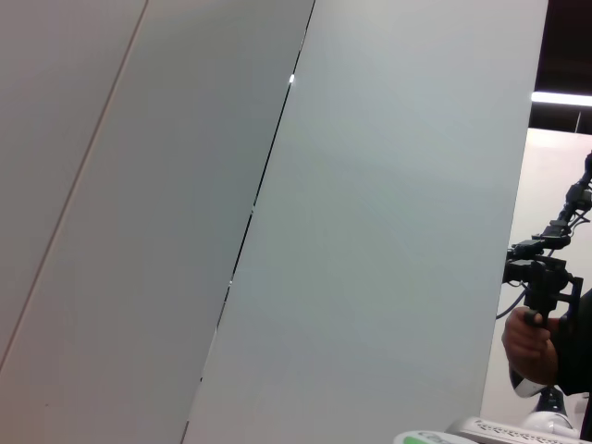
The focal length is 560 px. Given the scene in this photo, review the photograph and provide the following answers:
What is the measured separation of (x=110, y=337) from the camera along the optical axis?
2.038 feet

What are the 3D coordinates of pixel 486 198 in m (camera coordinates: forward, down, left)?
(0.865, -0.040, -0.299)

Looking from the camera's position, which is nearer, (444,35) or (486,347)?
(486,347)

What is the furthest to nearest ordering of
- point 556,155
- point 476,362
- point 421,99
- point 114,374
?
point 556,155 → point 421,99 → point 476,362 → point 114,374

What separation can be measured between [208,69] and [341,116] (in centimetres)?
29.7

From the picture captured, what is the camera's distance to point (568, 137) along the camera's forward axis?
3.494 meters

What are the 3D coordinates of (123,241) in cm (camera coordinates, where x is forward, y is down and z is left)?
(61.0, 1.9, 17.9)

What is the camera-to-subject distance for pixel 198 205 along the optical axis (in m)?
0.748

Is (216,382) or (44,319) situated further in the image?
(216,382)

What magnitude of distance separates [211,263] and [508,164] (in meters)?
0.478

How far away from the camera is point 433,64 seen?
93.7cm

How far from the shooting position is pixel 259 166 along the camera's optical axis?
2.983ft

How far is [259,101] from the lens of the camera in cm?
86.3

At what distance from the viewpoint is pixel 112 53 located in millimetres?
537

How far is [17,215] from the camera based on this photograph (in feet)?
1.529

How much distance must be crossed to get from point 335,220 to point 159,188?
32.9cm

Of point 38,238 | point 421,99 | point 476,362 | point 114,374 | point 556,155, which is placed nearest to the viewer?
point 38,238

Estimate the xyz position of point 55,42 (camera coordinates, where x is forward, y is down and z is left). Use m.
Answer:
(0.469, -0.151, 0.193)

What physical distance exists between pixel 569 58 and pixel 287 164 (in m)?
4.306

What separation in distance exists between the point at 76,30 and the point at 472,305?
24.80 inches

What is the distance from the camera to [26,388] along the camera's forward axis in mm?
516

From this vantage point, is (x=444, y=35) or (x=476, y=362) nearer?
(x=476, y=362)

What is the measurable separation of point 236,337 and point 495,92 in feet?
1.853
